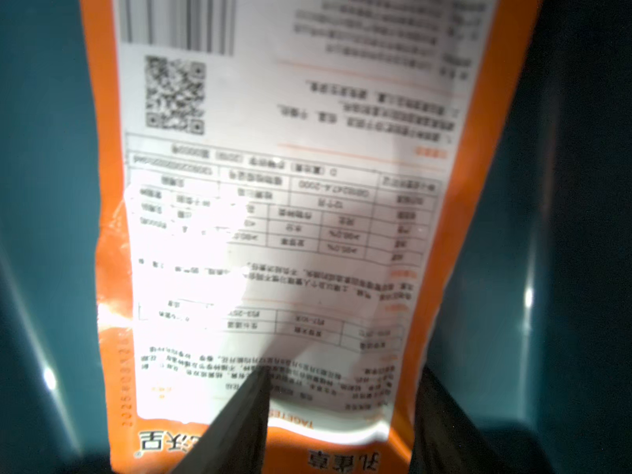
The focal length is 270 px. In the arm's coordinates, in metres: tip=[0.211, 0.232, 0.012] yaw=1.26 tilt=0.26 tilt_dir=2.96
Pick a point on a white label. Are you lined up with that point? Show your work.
White label: at (289, 205)
Going straight down, the gripper lands at: (337, 384)
Offset right in the image ~ -0.013 m
Offset up in the image ~ 0.061 m
Image right, in the arm's axes = (cos(yaw), sin(yaw)) = (cos(1.26), sin(1.26)) = (0.306, 0.952)
Image up, in the arm's axes = (-sin(yaw), cos(yaw)) = (-0.952, 0.306)
Move = offset right * image right + offset up * image up = -0.013 * (0.306, 0.952) + 0.061 * (-0.952, 0.306) = (-0.062, 0.006) m
New position = tip + move = (0.211, 0.232) + (-0.062, 0.006) = (0.149, 0.238) m
Distance to move = sqrt((-0.062)**2 + 0.006**2) = 0.062 m
Lined up (within 0.02 m)? 0.062 >= 0.02, so no
